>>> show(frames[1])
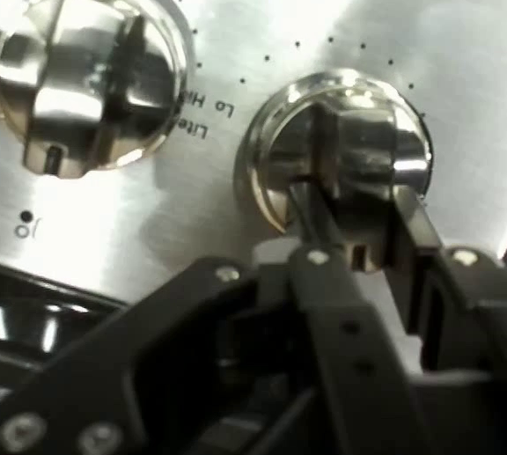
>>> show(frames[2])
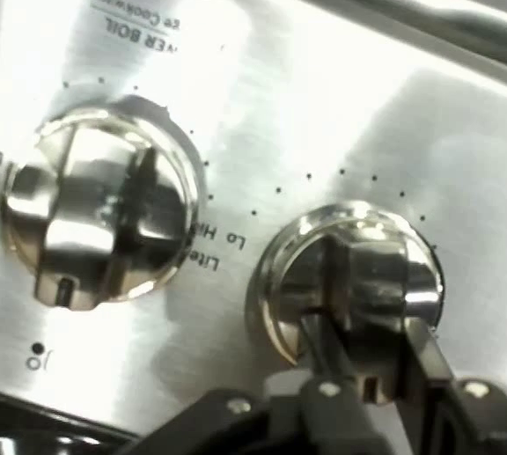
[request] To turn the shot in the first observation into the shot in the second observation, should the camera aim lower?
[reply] no
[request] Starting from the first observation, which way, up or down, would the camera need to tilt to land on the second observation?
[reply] up
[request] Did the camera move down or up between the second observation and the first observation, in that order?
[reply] down
